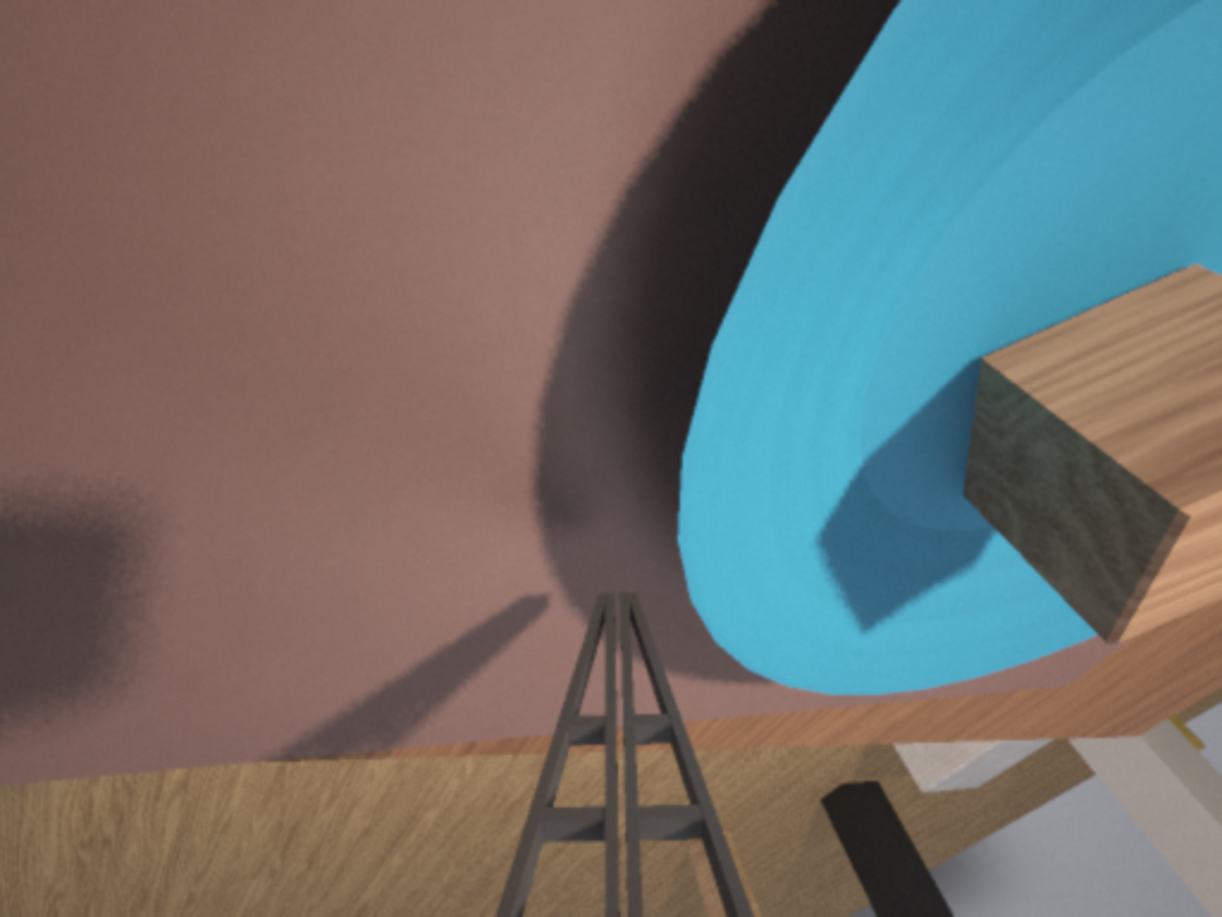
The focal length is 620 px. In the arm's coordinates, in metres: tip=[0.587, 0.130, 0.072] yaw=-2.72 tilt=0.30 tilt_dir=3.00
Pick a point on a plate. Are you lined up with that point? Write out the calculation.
Plate: at (896, 314)
Spot straight below the gripper: (596, 537)
Gap right in the picture ≈ 0.058 m
Gap up in the picture ≈ 0.049 m
Picture right, in the arm's axes = (cos(yaw), sin(yaw)) = (cos(-2.72), sin(-2.72)) = (-0.912, -0.409)
Picture up, in the arm's axes = (-sin(yaw), cos(yaw)) = (0.409, -0.912)
Move = gap right * picture right + gap up * picture up = 0.058 * (-0.912, -0.409) + 0.049 * (0.409, -0.912) = (-0.033, -0.068) m
New position = tip + move = (0.587, 0.130) + (-0.033, -0.068) = (0.554, 0.062) m
Distance to move = sqrt((-0.033)^2 + (-0.068)^2) = 0.076 m
Lined up (within 0.02 m)? 0.076 >= 0.02, so no
